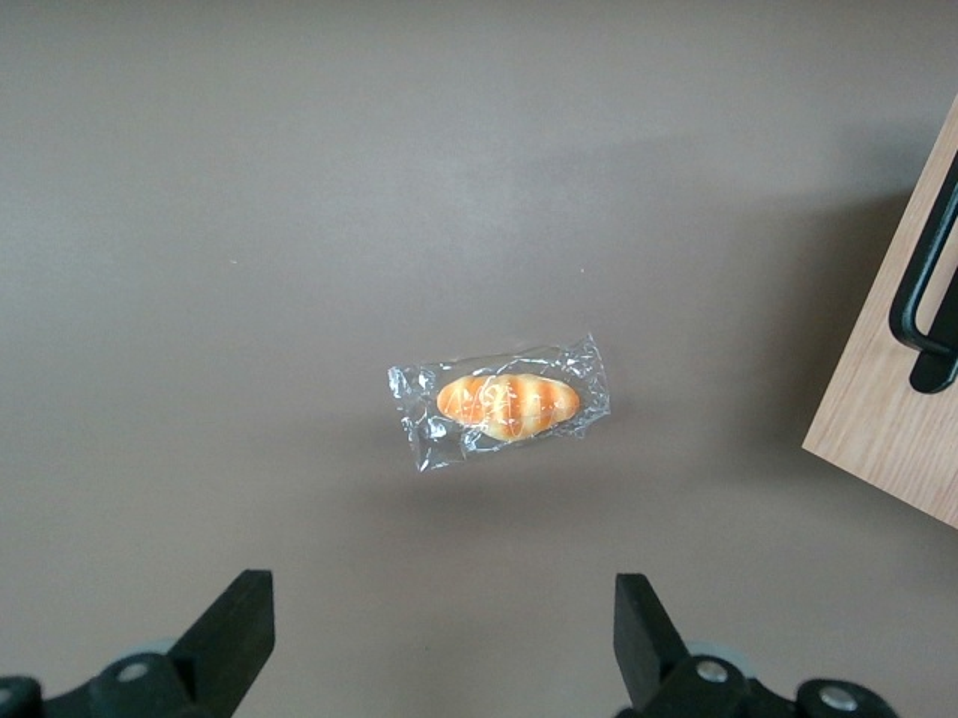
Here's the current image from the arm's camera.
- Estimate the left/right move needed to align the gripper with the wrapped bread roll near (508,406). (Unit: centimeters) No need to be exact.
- 4 centimeters to the right
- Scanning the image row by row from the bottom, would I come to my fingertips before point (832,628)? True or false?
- False
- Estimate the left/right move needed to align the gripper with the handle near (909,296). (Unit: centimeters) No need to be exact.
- 24 centimeters to the right
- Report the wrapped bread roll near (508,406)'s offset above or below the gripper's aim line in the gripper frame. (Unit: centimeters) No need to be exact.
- 5 centimeters down
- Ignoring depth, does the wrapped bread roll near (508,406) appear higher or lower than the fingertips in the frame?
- Higher
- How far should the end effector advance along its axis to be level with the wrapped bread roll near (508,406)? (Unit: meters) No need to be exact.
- Roughly 0.37 meters
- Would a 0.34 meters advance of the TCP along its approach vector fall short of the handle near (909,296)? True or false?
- False
